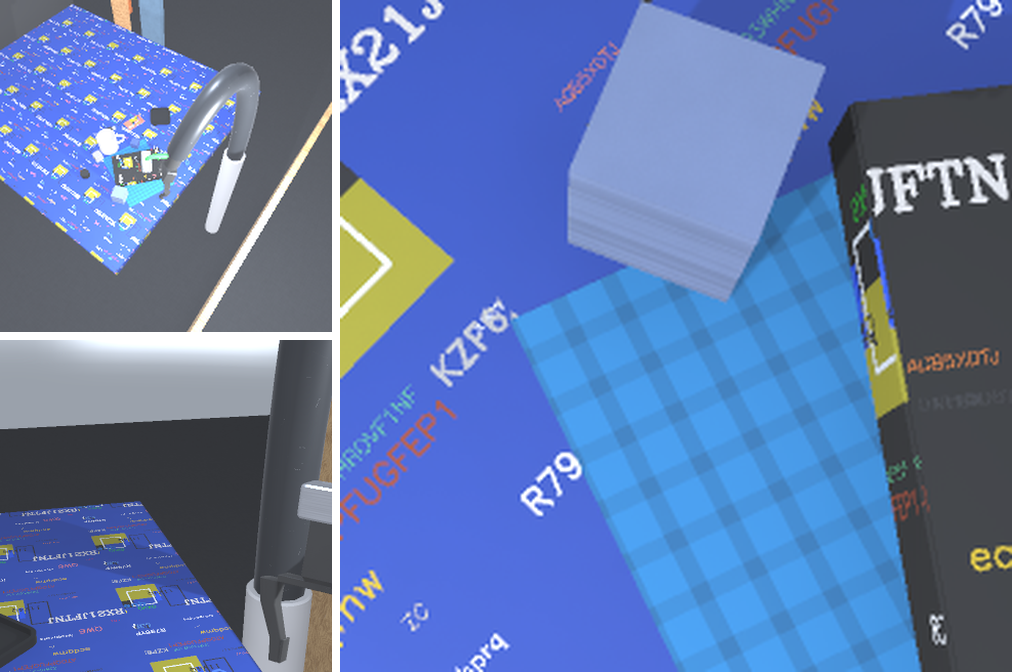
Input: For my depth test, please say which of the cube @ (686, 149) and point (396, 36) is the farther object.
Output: Point (396, 36)
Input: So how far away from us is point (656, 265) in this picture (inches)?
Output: Approx. 11.5 in
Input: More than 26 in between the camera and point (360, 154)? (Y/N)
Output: N
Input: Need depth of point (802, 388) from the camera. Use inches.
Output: Approx. 11.7 in
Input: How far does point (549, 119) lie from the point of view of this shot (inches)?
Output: Approx. 12.2 in
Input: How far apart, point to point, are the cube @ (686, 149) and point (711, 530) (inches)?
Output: Approx. 4.0 in
